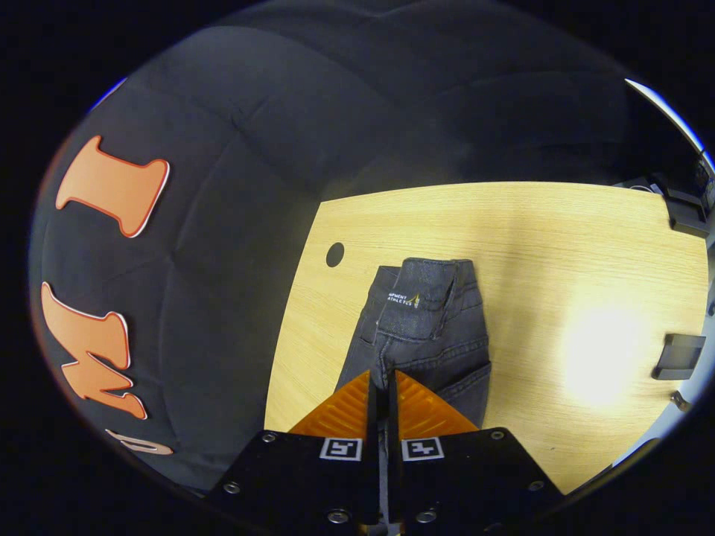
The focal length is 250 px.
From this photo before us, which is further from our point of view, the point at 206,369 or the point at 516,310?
the point at 206,369

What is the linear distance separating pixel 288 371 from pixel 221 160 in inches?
21.06

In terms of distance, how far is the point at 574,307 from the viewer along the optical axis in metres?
0.171

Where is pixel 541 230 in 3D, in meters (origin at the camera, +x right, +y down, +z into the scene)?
(0.218, -0.054, 0.223)

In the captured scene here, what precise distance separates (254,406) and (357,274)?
0.533 meters

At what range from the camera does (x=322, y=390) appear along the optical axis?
0.402 m

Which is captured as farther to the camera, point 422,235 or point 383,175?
point 383,175

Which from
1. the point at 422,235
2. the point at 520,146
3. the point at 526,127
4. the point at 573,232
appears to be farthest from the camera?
the point at 520,146

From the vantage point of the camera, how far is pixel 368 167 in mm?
625

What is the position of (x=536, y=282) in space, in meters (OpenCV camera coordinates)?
(0.197, 0.017, 0.212)

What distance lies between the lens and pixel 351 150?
566mm

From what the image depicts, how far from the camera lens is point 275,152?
459mm

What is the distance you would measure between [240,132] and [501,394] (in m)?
0.659

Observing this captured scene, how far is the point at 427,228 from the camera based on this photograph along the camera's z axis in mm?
343

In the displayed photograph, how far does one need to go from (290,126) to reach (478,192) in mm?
434

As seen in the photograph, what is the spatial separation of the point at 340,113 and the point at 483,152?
490mm

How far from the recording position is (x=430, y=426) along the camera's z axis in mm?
71

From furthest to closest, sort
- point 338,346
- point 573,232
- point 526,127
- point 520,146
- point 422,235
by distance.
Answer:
point 520,146
point 526,127
point 338,346
point 422,235
point 573,232

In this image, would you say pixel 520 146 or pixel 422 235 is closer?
pixel 422 235

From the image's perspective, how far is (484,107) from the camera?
444 mm

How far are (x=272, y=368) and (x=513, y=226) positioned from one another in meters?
0.628

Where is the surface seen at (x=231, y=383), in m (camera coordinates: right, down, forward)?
(-0.322, 0.320, 0.470)

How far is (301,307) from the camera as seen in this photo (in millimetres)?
513
